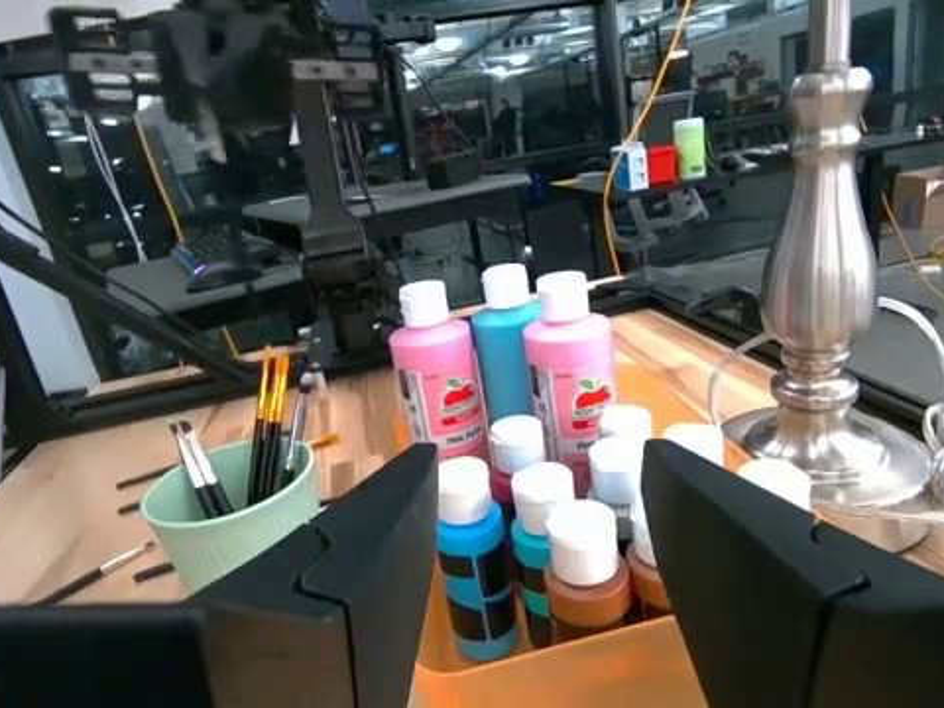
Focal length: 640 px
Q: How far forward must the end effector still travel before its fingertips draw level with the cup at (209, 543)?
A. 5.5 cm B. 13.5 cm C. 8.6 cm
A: B
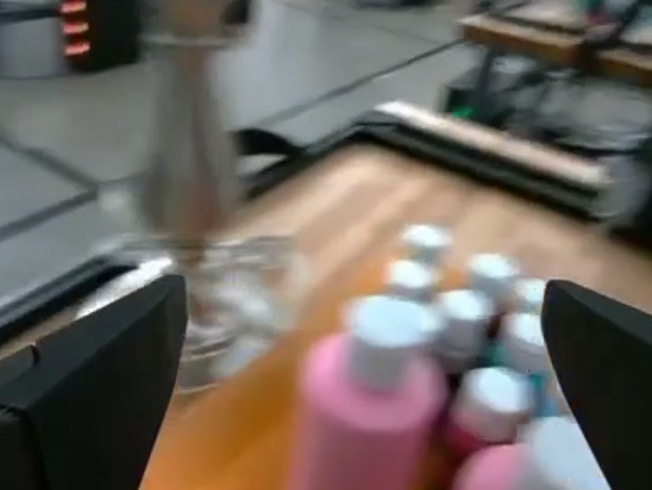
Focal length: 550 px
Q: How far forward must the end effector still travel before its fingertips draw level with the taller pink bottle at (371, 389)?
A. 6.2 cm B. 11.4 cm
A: A
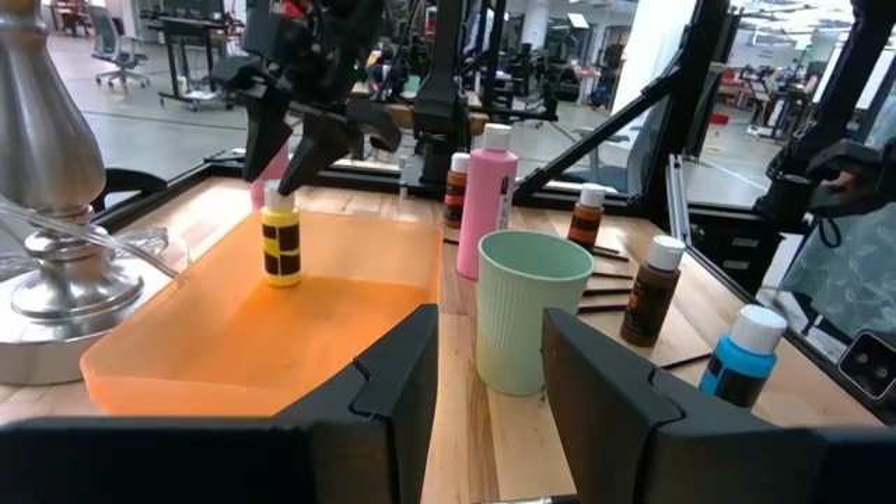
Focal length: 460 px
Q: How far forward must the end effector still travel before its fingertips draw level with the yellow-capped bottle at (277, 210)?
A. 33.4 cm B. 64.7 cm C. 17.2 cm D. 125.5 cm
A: A
